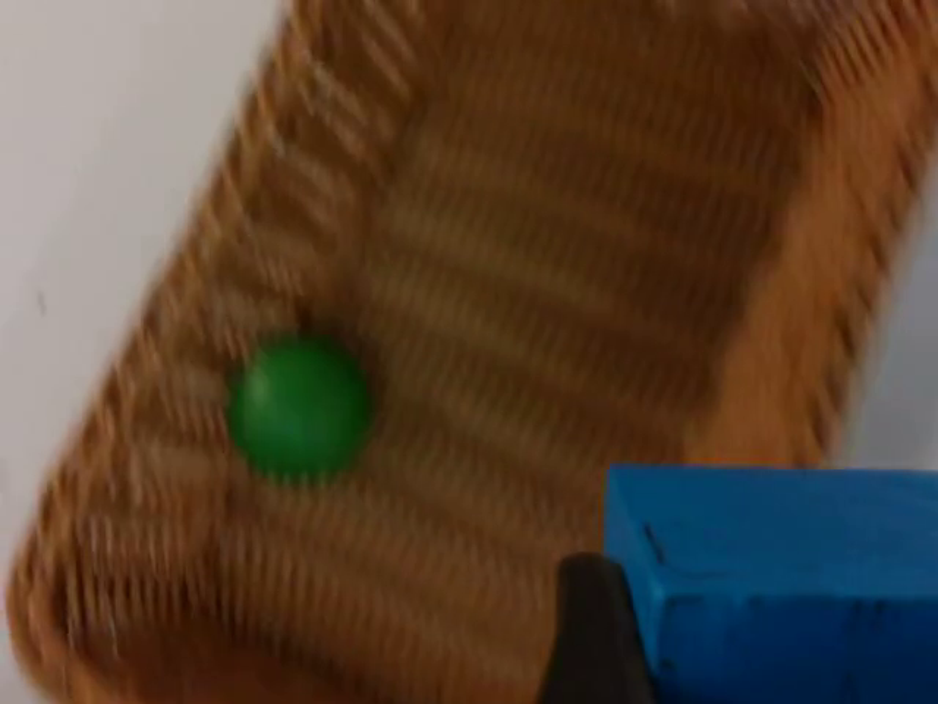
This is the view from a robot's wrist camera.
Not the length, the width: how wide is the green ball? I need it in inches.
Answer: I'd say 1.7 inches.
Please identify which of the blue block and the green ball is nearest the camera.
Answer: The blue block is in front.
